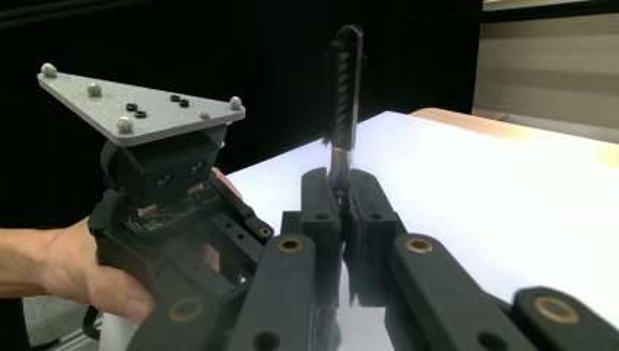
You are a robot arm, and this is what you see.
So how far away from us is point (543, 120) in this picture? (in millimeters)
=> 1371 millimeters
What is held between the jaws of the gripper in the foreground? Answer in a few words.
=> A dark, narrow brush
Depth to point (440, 196), please. (in millimeters)
=> 340 millimeters
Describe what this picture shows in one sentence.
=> A black gripper holds up a narrow dark brush in front of a white surface, while a person's hand grips a black device topped with a grey plate carrying small round markers.
The dark spiral-bristled brush at (342, 88) vs point (408, 60): is the first one nearer the camera?
=> yes
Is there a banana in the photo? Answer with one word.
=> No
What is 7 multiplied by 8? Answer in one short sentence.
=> Seven multiplied by eight is 56.
